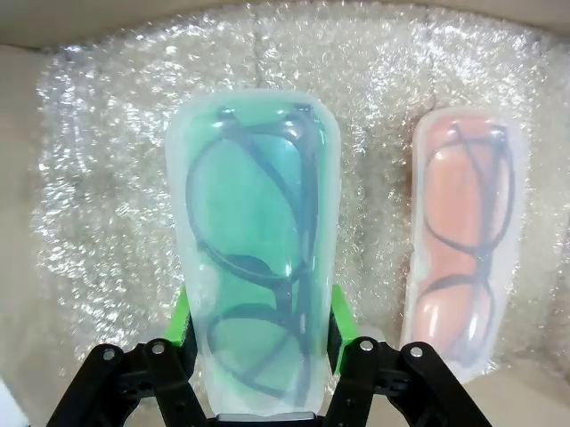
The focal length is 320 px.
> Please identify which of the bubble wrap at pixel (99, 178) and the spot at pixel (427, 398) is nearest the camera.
The spot at pixel (427, 398)
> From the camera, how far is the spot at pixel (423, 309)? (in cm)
16.6 cm
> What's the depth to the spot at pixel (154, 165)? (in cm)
16.5 cm
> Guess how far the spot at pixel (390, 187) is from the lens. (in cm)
16.4 cm
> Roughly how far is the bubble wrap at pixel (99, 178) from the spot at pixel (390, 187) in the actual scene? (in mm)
165 mm
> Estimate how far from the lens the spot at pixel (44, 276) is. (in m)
0.158 m
